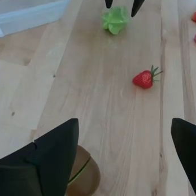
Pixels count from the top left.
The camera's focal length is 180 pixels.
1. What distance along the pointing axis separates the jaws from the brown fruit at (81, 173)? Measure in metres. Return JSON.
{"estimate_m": 0.065}
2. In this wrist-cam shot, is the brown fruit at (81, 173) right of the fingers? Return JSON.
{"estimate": false}
